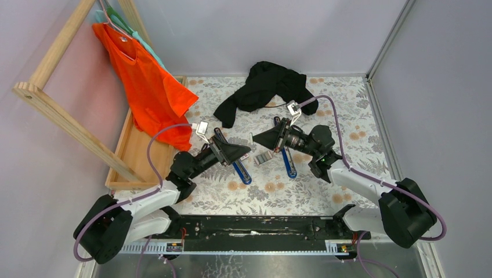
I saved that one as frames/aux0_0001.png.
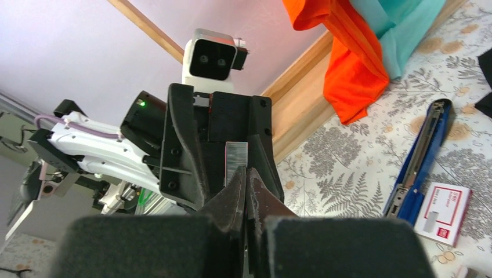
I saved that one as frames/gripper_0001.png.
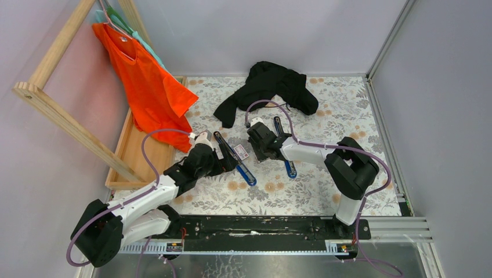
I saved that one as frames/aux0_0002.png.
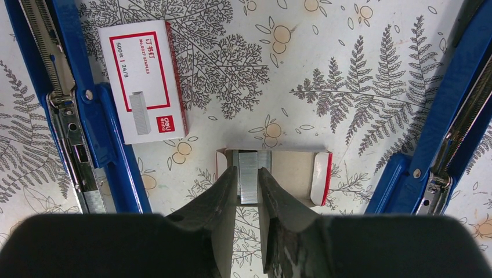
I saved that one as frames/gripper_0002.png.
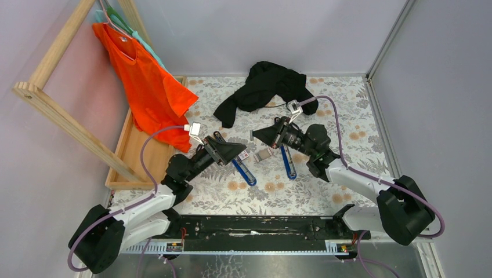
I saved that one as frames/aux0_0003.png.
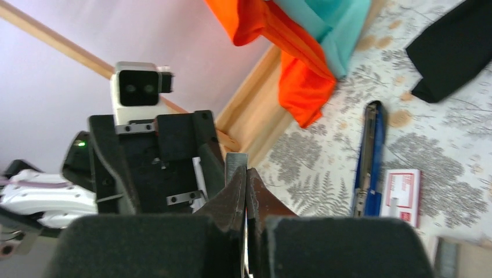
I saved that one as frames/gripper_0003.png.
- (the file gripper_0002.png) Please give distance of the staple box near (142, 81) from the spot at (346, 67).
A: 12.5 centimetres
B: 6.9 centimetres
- A: 12.5 centimetres
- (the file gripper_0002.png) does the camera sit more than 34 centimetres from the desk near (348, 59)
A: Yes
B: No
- B: No
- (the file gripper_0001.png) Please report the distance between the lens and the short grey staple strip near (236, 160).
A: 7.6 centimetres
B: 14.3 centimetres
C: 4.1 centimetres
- B: 14.3 centimetres
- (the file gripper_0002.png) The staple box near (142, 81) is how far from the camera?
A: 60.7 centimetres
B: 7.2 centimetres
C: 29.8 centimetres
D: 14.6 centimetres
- D: 14.6 centimetres
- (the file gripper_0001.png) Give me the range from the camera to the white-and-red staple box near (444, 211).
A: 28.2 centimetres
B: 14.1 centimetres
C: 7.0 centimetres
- A: 28.2 centimetres
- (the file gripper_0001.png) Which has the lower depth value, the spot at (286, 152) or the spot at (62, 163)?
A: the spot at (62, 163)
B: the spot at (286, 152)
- A: the spot at (62, 163)
